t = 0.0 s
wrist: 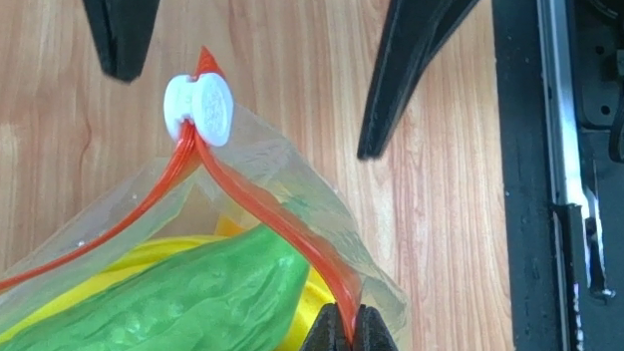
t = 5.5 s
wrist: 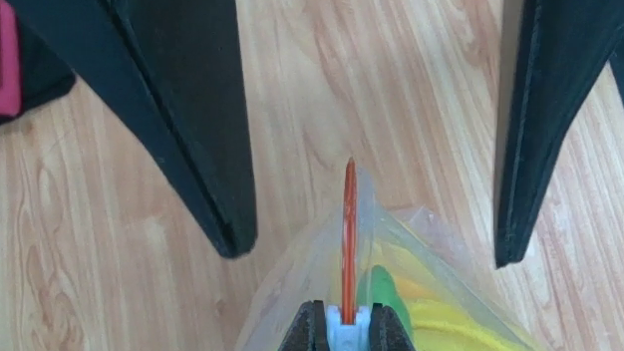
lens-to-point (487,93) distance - 39.1 centimetres
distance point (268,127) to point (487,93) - 13.6 centimetres
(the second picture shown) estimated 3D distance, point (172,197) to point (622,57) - 29.1 centimetres
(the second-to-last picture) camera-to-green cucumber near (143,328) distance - 16.9 centimetres
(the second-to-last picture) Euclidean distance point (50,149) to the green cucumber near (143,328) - 24.9 centimetres
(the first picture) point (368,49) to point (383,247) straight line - 12.6 centimetres
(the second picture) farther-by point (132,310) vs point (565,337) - 5.4 centimetres
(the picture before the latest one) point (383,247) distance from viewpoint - 38.1 centimetres
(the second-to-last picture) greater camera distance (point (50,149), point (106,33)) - point (50,149)
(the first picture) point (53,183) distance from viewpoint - 38.2 centimetres
